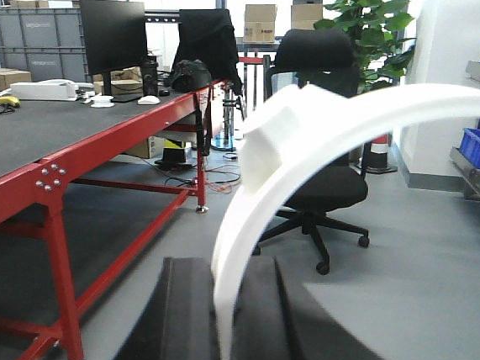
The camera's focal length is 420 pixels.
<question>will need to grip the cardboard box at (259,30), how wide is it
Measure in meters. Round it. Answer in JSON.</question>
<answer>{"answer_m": 0.23}</answer>
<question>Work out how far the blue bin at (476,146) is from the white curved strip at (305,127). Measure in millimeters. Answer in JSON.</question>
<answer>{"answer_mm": 2536}</answer>
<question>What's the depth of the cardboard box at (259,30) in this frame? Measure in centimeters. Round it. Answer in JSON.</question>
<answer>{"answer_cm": 325}</answer>
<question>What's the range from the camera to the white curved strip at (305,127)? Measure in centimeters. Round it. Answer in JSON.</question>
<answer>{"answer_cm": 9}</answer>
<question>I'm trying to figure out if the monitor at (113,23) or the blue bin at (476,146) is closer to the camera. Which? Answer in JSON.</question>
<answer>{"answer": "monitor"}</answer>
